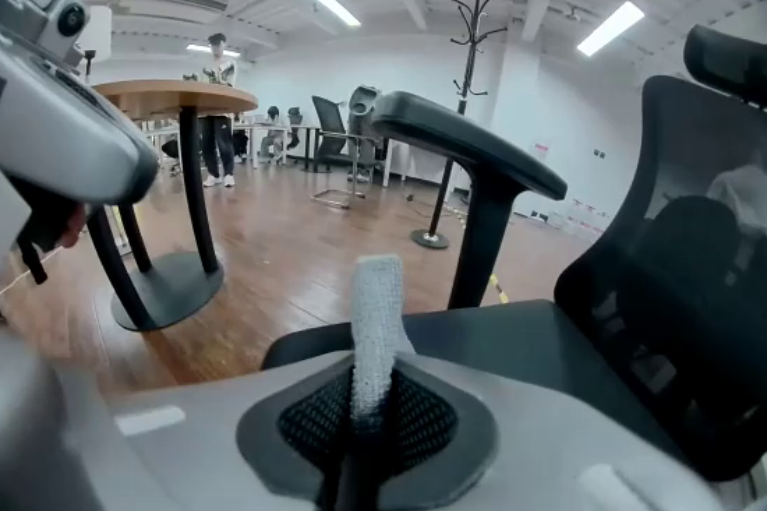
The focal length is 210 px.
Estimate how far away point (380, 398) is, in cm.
7.6
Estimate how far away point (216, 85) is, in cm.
35.6
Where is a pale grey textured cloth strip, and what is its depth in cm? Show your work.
Location: (378, 334)
Endpoints: (381, 403), (383, 256)
Span in the image = √((383 − 381)² + (403 − 256)²) = 147 px
Physical span ≈ 6.5 cm
Depth = focal length × physical span ÷ span in the image = 210 × 6.5 ÷ 147 = 9.3 cm
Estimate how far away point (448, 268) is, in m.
1.224
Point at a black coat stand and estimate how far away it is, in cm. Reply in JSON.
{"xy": [426, 238], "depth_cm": 152.4}
